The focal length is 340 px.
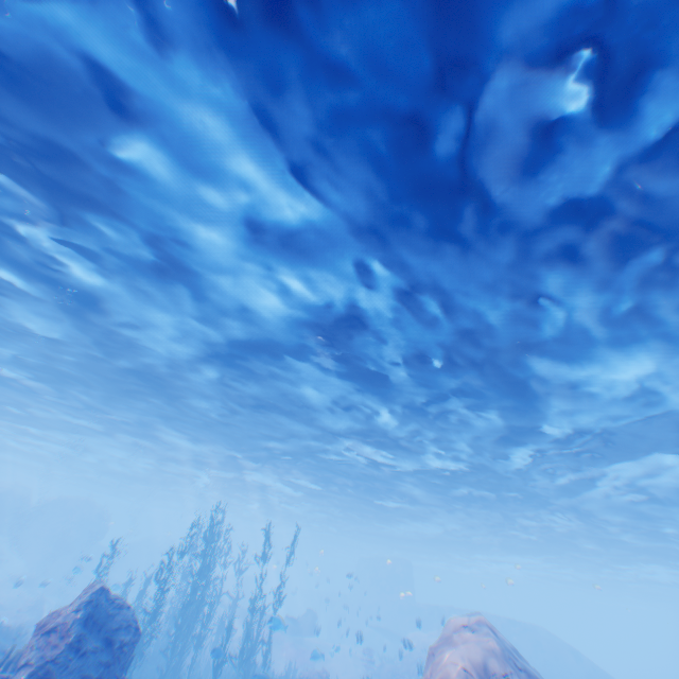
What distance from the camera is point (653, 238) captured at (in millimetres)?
7449

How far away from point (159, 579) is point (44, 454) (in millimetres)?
34675

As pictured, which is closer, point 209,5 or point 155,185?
point 209,5

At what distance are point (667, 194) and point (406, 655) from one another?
33.3 meters

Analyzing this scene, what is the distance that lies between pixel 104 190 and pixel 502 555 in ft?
170

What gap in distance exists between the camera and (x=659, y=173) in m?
6.45

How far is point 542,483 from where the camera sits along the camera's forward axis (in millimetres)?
20234

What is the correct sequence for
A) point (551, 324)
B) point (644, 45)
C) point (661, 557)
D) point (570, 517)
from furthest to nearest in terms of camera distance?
1. point (661, 557)
2. point (570, 517)
3. point (551, 324)
4. point (644, 45)

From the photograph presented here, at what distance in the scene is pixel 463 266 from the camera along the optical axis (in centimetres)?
886

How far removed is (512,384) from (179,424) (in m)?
20.2

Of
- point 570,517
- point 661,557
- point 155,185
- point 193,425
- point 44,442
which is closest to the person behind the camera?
point 155,185

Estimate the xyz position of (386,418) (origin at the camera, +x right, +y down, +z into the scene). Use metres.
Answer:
(2.32, 3.89, 16.72)

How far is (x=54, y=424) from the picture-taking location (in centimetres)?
2766

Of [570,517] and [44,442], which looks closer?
[570,517]

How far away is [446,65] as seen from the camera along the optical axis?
570cm

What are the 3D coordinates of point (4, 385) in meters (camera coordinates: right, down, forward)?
(-21.74, 3.00, 22.05)

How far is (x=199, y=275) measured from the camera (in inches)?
423

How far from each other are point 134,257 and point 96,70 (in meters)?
5.07

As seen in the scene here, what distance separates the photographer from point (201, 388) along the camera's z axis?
1750 cm

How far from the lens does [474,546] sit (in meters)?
40.3

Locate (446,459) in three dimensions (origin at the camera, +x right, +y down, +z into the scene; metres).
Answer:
(6.21, 7.02, 19.78)

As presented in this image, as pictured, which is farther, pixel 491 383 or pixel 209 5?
pixel 491 383

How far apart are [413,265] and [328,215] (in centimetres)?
260
